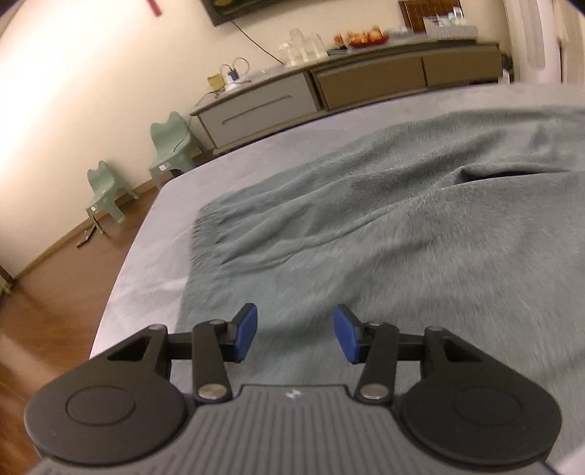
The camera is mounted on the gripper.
Please tell me the depth of the spot at (450, 79) as seen from the camera. A rough figure will do.

About 116 centimeters.

Locate a long low cabinet and estimate the distance from the camera (cm). Answer absent if you can't see it.

(329, 88), 125 centimeters

